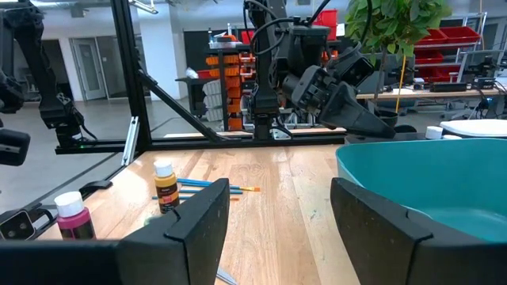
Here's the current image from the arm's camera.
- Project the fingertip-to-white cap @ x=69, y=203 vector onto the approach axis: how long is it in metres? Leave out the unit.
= 0.124
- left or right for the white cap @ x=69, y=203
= left
